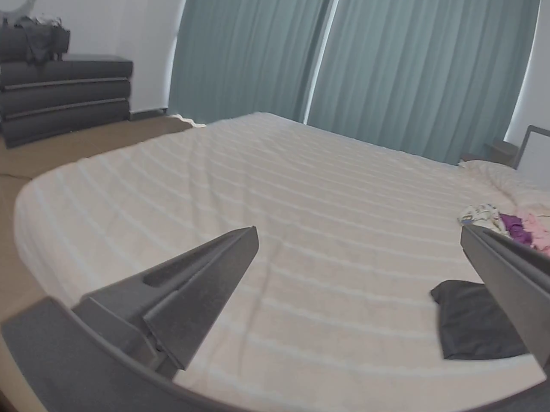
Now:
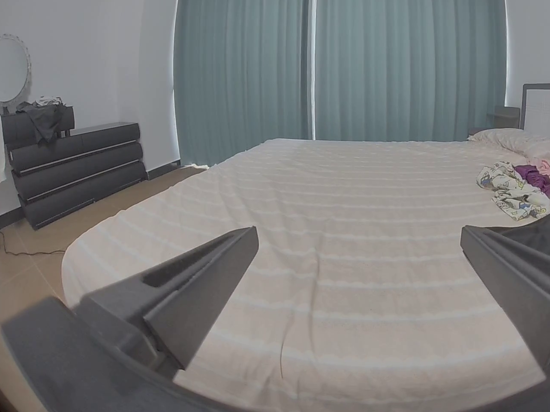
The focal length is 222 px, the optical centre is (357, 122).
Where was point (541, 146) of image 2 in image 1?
[531, 194]
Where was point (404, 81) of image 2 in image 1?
[411, 88]
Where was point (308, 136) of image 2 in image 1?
[299, 118]
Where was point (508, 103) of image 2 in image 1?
[508, 138]
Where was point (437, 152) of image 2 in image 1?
[425, 171]
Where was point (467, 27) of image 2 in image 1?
[489, 52]
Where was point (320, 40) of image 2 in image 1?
[338, 23]
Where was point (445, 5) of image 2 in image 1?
[474, 23]
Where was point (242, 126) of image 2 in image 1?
[236, 90]
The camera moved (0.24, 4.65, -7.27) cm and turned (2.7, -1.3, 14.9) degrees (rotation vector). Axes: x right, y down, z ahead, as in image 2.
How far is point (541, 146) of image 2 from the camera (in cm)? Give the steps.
Match in image 1: (531, 194)
Lens distortion: too large to triangulate
Depth by eye ~ 98.6 cm
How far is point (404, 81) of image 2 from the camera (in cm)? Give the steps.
Match in image 1: (411, 88)
Lens distortion: small
With the camera's turn undone = (411, 88) rotated by (-2.7, 1.3, -14.9) degrees = (407, 85)
Parallax in y = 85 - 81 = 4 px, too small to triangulate
Depth by eye ~ 183.7 cm
